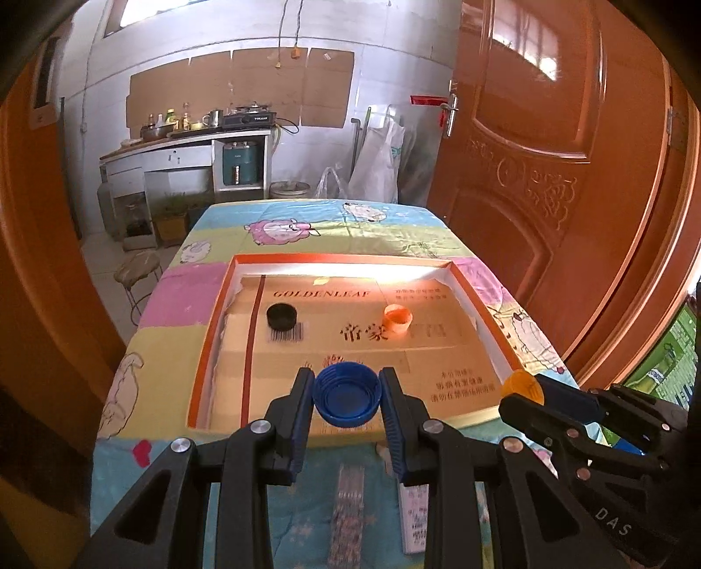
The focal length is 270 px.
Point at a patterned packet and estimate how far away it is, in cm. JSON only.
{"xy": [346, 522], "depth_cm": 13.1}
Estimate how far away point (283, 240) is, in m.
0.42
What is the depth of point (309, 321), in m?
0.28
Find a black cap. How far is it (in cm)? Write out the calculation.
Location: (281, 314)
Endpoints: (267, 317), (296, 317)
Span in the image = 296 − 267 = 29 px
Physical span ≈ 2.9 cm
Distance = focal length × physical span ÷ span in the image = 270 × 2.9 ÷ 29 = 27.0 cm
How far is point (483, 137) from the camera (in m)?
0.66
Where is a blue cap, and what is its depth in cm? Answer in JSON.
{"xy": [346, 392], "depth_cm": 12.0}
